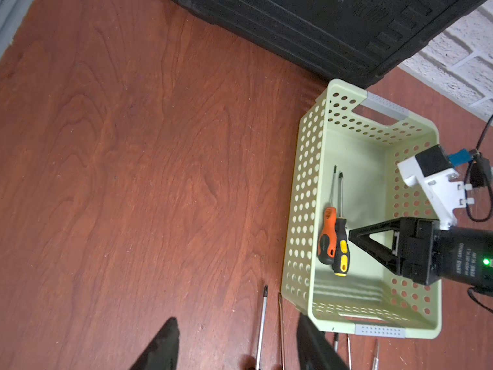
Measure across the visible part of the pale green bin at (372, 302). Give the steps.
Actual span ≈ 29.6 cm
Edges: (359, 333), (377, 96)
Span in pixels = sqrt((377 - 359)^2 + (333 - 96)^2) = 238 px
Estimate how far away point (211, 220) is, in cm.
30.5
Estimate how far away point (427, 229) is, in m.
0.244
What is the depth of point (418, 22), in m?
0.269
